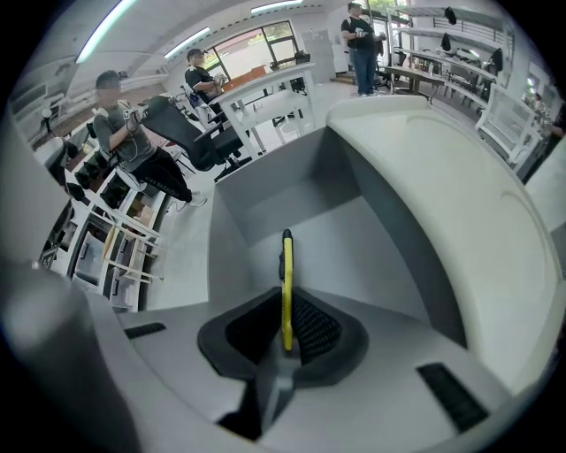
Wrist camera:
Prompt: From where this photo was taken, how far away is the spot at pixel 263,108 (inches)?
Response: 29.7

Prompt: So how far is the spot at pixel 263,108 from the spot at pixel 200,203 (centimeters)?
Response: 124.9

